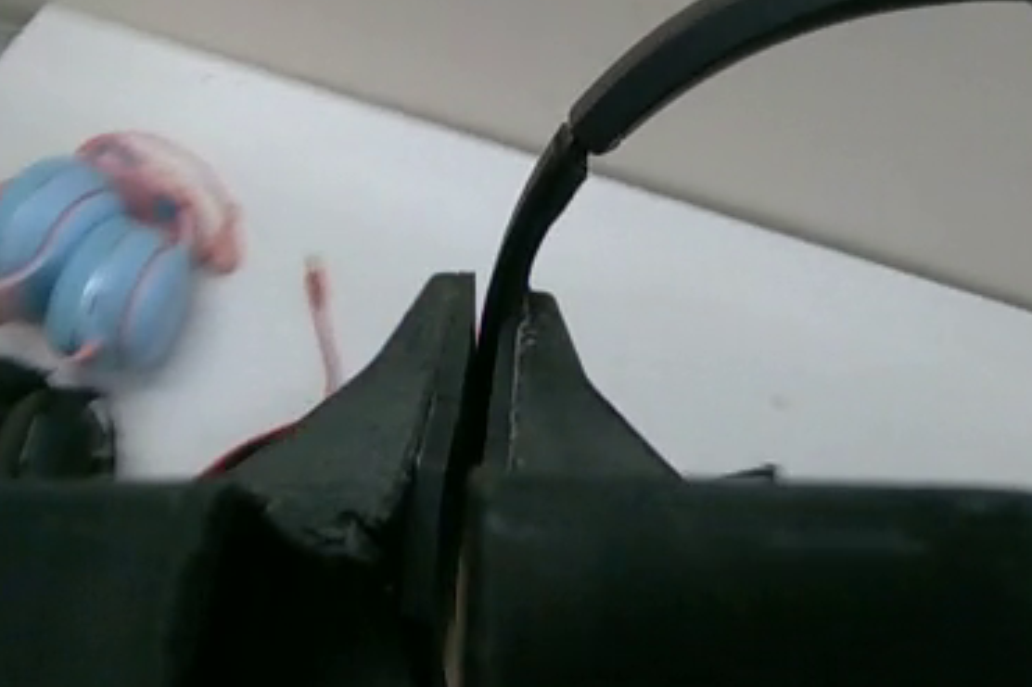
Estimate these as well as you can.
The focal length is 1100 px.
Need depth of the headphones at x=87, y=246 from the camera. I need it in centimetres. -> 57.9 centimetres
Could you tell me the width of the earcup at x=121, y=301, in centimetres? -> 7.0 centimetres
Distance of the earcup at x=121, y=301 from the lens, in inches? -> 22.4 inches
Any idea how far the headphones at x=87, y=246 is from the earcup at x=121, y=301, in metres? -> 0.037 metres
